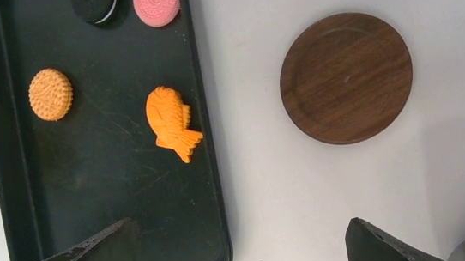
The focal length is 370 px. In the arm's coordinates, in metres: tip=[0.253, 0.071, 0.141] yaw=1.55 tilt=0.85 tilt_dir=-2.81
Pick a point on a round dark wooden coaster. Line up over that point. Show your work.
Round dark wooden coaster: pixel (346, 81)
Going straight down, the gripper lands at: (308, 188)
Offset right in the image ≈ 0.025 m
Offset up in the image ≈ 0.075 m
Image right, in the arm's axes = (cos(yaw), sin(yaw)) = (cos(1.55), sin(1.55)) = (0.021, 1.000)
Image up, in the arm's axes = (-sin(yaw), cos(yaw)) = (-1.000, 0.021)
Move = offset right × image right + offset up × image up = 0.025 × (0.021, 1.000) + 0.075 × (-1.000, 0.021) = (-0.074, 0.027) m
Goal = tip + move = (0.253, 0.071) + (-0.074, 0.027) = (0.179, 0.098) m
Distance to move = √((-0.074)² + 0.027²) = 0.079 m
Lined up to begin with (within 0.02 m)? 0.079 ≥ 0.02, so no
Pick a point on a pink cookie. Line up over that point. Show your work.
Pink cookie: pixel (156, 0)
Going straight down, the gripper lands at: (308, 188)
Offset right in the image ≈ -0.125 m
Offset up in the image ≈ 0.146 m
Image right, in the arm's axes = (cos(yaw), sin(yaw)) = (cos(1.55), sin(1.55)) = (0.021, 1.000)
Image up, in the arm's axes = (-sin(yaw), cos(yaw)) = (-1.000, 0.021)
Move = offset right × image right + offset up × image up = -0.125 × (0.021, 1.000) + 0.146 × (-1.000, 0.021) = (-0.149, -0.122) m
Goal = tip + move = (0.253, 0.071) + (-0.149, -0.122) = (0.104, -0.051) m
Distance to move = √((-0.149)² + (-0.122)²) = 0.193 m
Lined up to begin with (within 0.02 m)? 0.193 ≥ 0.02, so no
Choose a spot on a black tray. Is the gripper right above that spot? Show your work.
Black tray: pixel (85, 173)
Going straight down, the gripper lands at: (308, 188)
Offset right in the image ≈ -0.212 m
Offset up in the image ≈ 0.003 m
Image right, in the arm's axes = (cos(yaw), sin(yaw)) = (cos(1.55), sin(1.55)) = (0.021, 1.000)
Image up, in the arm's axes = (-sin(yaw), cos(yaw)) = (-1.000, 0.021)
Move = offset right × image right + offset up × image up = -0.212 × (0.021, 1.000) + 0.003 × (-1.000, 0.021) = (-0.007, -0.212) m
Goal = tip + move = (0.253, 0.071) + (-0.007, -0.212) = (0.246, -0.141) m
Distance to move = √((-0.007)² + (-0.212)²) = 0.212 m
Lined up (within 0.02 m)? 0.212 ≥ 0.02, so no
